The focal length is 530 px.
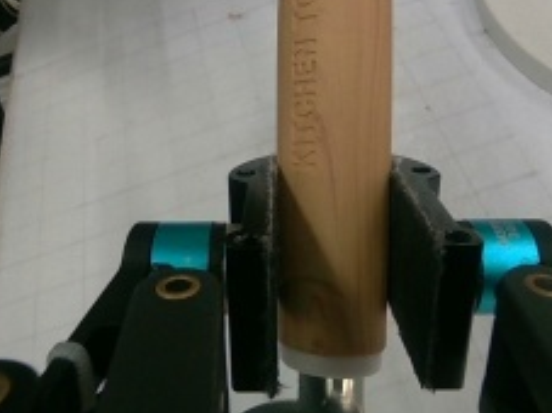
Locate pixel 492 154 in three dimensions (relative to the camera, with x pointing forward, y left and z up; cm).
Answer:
(21.0, -8.6, 2.1)

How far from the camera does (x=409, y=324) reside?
0.083 metres

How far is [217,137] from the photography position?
253mm

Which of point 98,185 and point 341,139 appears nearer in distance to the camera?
point 341,139

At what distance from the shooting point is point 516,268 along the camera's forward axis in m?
0.073

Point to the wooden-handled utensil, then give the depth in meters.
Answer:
(334, 120), 0.084 meters

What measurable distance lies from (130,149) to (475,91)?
0.166m

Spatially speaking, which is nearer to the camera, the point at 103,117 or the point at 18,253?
the point at 18,253

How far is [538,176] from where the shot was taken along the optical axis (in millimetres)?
200

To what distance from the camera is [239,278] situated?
0.245 ft

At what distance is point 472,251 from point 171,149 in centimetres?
20.4

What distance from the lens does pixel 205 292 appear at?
6.7cm

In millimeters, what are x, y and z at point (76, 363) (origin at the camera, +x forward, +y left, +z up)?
(64, 24, -19)

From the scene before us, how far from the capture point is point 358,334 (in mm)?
88

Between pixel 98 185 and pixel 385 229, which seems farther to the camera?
pixel 98 185

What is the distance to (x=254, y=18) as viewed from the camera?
292mm

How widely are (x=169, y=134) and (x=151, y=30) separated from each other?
0.290ft

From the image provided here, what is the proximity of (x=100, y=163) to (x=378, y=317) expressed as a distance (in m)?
0.209
